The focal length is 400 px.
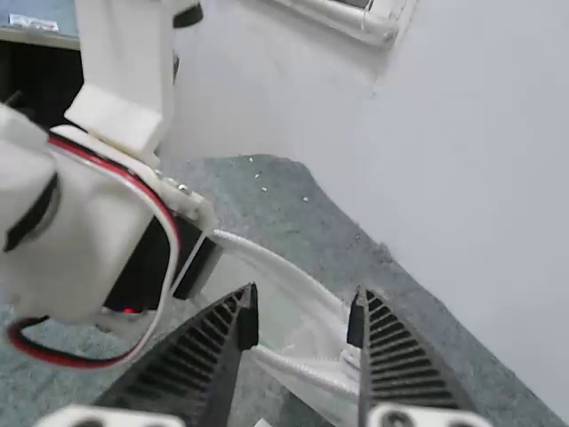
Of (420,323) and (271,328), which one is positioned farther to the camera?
(420,323)

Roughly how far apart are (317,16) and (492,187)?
1.110ft

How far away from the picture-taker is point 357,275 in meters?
0.491

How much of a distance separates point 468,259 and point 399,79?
234 millimetres

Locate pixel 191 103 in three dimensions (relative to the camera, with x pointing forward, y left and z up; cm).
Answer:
(94.3, 23.8, 25.9)

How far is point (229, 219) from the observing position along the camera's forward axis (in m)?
0.505

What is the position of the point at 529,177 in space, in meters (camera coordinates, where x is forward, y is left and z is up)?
(0.402, -0.236, 0.036)

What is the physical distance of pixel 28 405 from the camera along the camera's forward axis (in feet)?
0.906

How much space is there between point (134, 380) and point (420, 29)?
19.60 inches

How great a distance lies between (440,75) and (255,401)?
1.290 ft

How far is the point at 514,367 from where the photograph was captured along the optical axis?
17.40 inches

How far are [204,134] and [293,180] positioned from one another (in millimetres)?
374

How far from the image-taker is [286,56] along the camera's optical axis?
25.95 inches

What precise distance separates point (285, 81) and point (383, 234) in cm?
30.6

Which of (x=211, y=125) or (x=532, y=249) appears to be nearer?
(x=532, y=249)

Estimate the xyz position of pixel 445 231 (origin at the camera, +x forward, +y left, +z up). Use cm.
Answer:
(48.5, -18.5, -2.1)

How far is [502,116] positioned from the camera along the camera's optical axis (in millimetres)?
414

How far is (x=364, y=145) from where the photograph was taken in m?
0.561

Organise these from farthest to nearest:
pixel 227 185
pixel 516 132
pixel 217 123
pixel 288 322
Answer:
1. pixel 217 123
2. pixel 227 185
3. pixel 516 132
4. pixel 288 322

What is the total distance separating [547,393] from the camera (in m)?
0.418

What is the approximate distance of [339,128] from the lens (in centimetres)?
59.2

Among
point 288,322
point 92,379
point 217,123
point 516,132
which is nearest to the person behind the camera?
point 288,322

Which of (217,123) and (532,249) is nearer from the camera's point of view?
(532,249)
